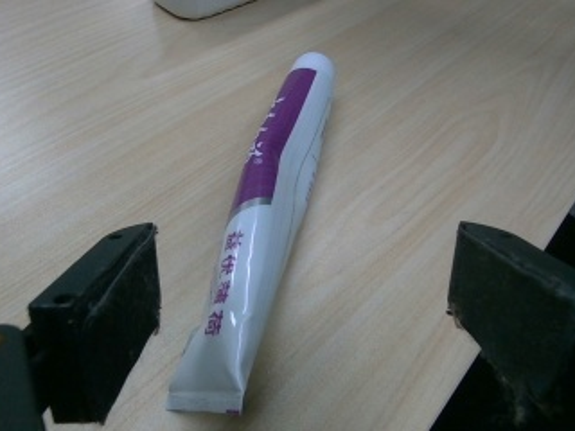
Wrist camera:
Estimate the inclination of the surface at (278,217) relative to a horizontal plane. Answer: approximately 54°
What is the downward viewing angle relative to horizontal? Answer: approximately 51°
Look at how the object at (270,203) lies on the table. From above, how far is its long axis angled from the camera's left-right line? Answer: approximately 76°
